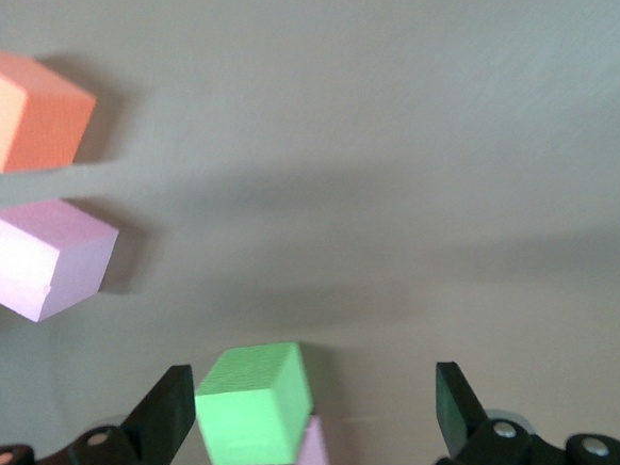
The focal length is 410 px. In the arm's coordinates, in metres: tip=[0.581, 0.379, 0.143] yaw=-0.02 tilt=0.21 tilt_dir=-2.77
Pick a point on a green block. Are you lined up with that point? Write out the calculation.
Green block: pixel (251, 400)
Spot straight below the gripper: (365, 261)
Error right in the image ≈ -0.061 m
Error up in the image ≈ -0.070 m
Image right, in the arm's axes = (cos(yaw), sin(yaw)) = (cos(-0.02), sin(-0.02)) = (1.000, -0.020)
Image up, in the arm's axes = (-sin(yaw), cos(yaw)) = (0.020, 1.000)
Move = error right · image right + error up · image up = -0.061 · (1.000, -0.020) + (-0.070) · (0.020, 1.000) = (-0.062, -0.069) m
New position = tip + move = (0.581, 0.379) + (-0.062, -0.069) = (0.519, 0.310) m
Length of the move = √((-0.062)² + (-0.069)²) = 0.093 m
Lined up (within 0.02 m)? 0.093 ≥ 0.02, so no
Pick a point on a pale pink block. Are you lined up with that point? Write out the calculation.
Pale pink block: pixel (313, 443)
Spot straight below the gripper: (365, 261)
Error right in the image ≈ -0.037 m
Error up in the image ≈ -0.143 m
Image right, in the arm's axes = (cos(yaw), sin(yaw)) = (cos(-0.02), sin(-0.02)) = (1.000, -0.020)
Image up, in the arm's axes = (-sin(yaw), cos(yaw)) = (0.020, 1.000)
Move = error right · image right + error up · image up = -0.037 · (1.000, -0.020) + (-0.143) · (0.020, 1.000) = (-0.040, -0.142) m
New position = tip + move = (0.581, 0.379) + (-0.040, -0.142) = (0.541, 0.237) m
Length of the move = √((-0.040)² + (-0.142)²) = 0.148 m
Lined up (within 0.02 m)? 0.148 ≥ 0.02, so no
